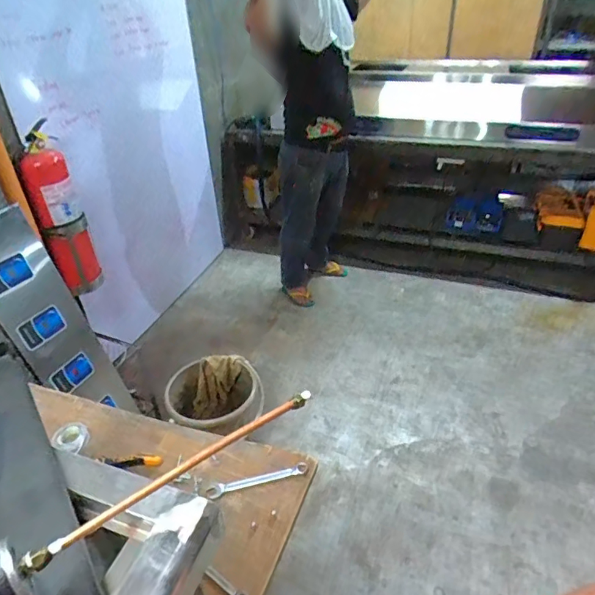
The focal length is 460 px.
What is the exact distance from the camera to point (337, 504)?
1.52 metres

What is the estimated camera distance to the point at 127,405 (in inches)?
53.71

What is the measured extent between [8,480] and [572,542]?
154.3cm

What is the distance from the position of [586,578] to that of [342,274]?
1.66 m

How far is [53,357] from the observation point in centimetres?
121.6

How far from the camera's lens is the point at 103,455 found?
2.816 ft

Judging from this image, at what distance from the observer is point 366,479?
1593 mm

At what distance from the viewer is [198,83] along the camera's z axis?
2.36 m

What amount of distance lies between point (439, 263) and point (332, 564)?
1673 millimetres

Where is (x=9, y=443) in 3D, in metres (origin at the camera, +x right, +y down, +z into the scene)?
(-0.315, 0.160, 0.509)

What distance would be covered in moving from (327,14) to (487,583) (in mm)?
1960

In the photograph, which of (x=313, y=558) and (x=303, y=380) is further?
(x=303, y=380)

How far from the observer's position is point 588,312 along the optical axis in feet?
7.13

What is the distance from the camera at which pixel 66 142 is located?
1.68 metres

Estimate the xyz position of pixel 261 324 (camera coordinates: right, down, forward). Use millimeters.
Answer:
(-171, 128, 2181)

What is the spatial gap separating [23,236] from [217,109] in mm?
1642

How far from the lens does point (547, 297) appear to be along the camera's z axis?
92.75 inches

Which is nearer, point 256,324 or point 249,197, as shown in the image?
point 256,324

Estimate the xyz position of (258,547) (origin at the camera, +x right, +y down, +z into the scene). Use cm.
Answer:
(-5.9, 38.1, 70.7)

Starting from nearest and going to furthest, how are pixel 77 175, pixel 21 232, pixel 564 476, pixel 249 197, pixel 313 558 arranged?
1. pixel 21 232
2. pixel 313 558
3. pixel 564 476
4. pixel 77 175
5. pixel 249 197

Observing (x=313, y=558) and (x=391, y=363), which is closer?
(x=313, y=558)

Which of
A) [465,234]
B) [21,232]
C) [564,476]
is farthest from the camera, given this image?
[465,234]

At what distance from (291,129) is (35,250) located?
1.14m
